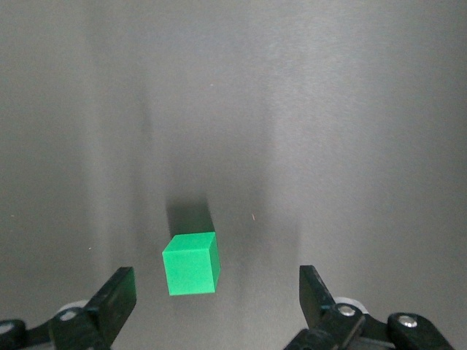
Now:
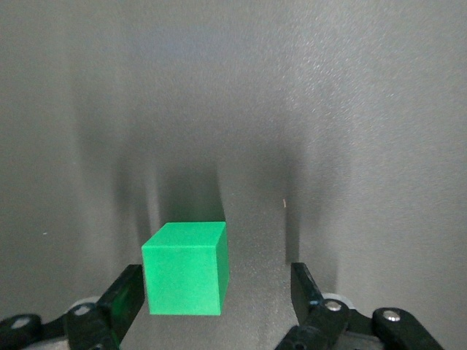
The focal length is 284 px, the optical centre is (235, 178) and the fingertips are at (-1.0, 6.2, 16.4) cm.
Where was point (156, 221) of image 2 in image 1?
[167, 234]
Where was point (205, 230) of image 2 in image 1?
[201, 238]
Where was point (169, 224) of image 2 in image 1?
[177, 235]
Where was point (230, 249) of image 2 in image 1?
[220, 250]
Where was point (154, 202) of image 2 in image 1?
[166, 221]
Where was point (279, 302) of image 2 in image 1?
[255, 284]
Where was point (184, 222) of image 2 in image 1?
[187, 234]
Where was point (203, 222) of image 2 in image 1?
[200, 233]
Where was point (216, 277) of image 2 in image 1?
[211, 269]
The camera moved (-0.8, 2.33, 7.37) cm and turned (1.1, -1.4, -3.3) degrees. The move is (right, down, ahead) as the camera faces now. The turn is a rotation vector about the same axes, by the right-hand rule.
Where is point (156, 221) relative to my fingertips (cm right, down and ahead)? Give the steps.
In image 1: (167, 234)
Lens distortion: small
With the camera's turn undone = (167, 234) rotated by (-1.1, 1.4, 3.3) degrees = (171, 236)
Parallax in x = 171 − 156 = 15 px
Pixels from centre = 171 − 235 = -64 px
Depth = (focal length × move right − pixels from centre × move ahead) / parallax = (284 × (-0.8) − (-64) × 7.37) / 15 = (-227.2 − (-471.68)) / 15 = 244.48 / 15 = 16.3 cm
Right of the camera = (x − centre x) × depth / focal length = (156 − 235) × 16.3 / 284 = -4.5 cm
Down from the camera = (y − centre y) × depth / focal length = (221 − 178) × 16.3 / 284 = 2.5 cm
From the fingertips = (right, down, depth) − fingertips = (-4.5, 2.5, 16.3) − (-1.0, 6.2, 16.4) = (-3.5, -3.7, -0.1) cm
Would closing now pinch that exact spot? no
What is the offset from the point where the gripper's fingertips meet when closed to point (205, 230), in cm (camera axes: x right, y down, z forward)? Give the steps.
In image 1: (201, 238)
Lens distortion: small
With the camera's turn undone = (201, 238) rotated by (-1.1, 1.4, 3.3) degrees = (204, 242)
Parallax in y = 242 − 230 = 12 px
Pixels from centre = 242 − 178 = 64 px
Depth = (focal length × move down − pixels from centre × move ahead) / parallax = (284 × 2.33 − 64 × 7.37) / 12 = (661.72 − 471.68) / 12 = 190.04 / 12 = 15.8 cm
Right of the camera = (x − centre x) × depth / focal length = (205 − 235) × 15.8 / 284 = -1.7 cm
Down from the camera = (y − centre y) × depth / focal length = (230 − 178) × 15.8 / 284 = 2.9 cm
From the fingertips = (right, down, depth) − fingertips = (-1.7, 2.9, 15.8) − (-1.0, 6.2, 16.4) = (-0.7, -3.3, -0.6) cm
Would closing now pinch that exact spot? no
